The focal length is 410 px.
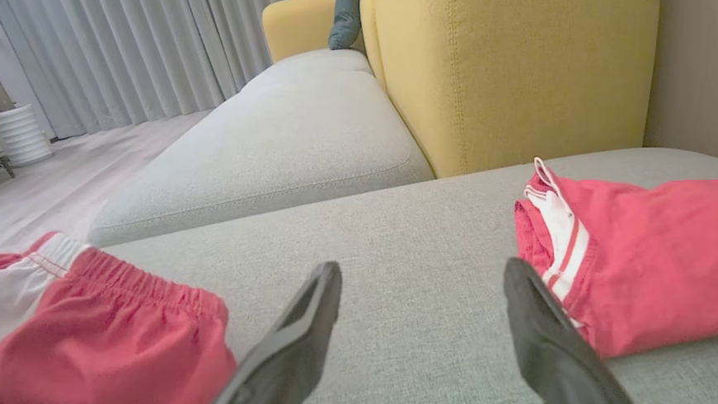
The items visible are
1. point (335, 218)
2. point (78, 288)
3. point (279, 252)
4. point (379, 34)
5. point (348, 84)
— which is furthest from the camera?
point (379, 34)

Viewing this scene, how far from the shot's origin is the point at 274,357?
7.7cm

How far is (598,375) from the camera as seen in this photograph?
2.48 inches

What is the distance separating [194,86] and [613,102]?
374.2 centimetres

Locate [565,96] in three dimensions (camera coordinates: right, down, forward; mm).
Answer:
(274, -142, 521)

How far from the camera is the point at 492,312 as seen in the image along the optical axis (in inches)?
9.00

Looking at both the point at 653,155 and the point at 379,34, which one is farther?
the point at 379,34

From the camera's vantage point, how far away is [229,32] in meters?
3.60

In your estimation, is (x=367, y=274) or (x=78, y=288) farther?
(x=367, y=274)

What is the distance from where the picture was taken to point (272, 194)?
0.64m

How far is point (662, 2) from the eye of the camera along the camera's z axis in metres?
0.51

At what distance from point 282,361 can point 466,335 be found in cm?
16.6

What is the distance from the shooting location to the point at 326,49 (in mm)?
2687

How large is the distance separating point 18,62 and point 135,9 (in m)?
1.07

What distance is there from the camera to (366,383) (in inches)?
8.05

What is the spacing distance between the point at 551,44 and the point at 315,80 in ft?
3.39

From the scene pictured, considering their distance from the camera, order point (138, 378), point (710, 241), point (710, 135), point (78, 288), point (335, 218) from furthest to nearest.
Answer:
point (710, 135) → point (335, 218) → point (710, 241) → point (78, 288) → point (138, 378)

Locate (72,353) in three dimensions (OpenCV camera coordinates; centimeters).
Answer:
(-10.8, 5.7, 16.2)

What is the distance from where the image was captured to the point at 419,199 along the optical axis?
39.7 centimetres

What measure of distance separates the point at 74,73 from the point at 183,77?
0.85 m

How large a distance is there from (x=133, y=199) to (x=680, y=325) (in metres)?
0.72

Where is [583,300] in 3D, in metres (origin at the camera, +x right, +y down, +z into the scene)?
(0.117, 0.051, 0.196)

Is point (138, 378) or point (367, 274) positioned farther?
point (367, 274)
